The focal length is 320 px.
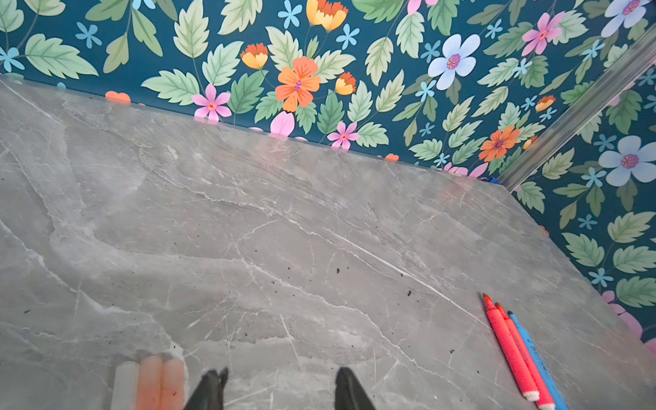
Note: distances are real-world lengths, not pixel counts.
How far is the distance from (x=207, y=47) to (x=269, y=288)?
0.32 meters

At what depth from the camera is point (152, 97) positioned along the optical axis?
43.1 centimetres

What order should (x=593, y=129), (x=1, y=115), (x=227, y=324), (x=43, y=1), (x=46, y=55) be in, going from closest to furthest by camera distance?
1. (x=227, y=324)
2. (x=1, y=115)
3. (x=43, y=1)
4. (x=46, y=55)
5. (x=593, y=129)

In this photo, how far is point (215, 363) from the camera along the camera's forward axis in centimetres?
24.4

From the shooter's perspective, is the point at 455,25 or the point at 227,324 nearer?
the point at 227,324

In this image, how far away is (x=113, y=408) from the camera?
0.19m

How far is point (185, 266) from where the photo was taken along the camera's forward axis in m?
0.28

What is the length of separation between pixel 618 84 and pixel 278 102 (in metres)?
0.66

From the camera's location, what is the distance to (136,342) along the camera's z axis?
224 millimetres

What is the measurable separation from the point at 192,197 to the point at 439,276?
1.117ft

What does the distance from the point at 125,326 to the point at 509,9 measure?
65.5 centimetres

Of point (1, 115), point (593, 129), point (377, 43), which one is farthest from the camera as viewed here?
point (593, 129)

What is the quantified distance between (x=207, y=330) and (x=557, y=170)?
2.661 feet

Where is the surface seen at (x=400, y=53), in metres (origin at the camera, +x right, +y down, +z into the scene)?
(0.109, -0.226, 0.530)

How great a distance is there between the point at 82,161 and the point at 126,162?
42mm

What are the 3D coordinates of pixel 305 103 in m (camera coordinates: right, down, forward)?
(-0.043, -0.157, 0.527)

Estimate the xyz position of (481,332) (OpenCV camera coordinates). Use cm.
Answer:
(18.4, 14.7, 42.5)

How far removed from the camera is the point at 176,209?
321 millimetres

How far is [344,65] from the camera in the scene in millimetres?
508

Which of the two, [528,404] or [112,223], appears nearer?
[112,223]

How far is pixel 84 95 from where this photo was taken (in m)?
0.37

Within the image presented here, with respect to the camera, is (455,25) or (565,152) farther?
(565,152)

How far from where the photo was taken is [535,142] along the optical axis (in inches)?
31.16
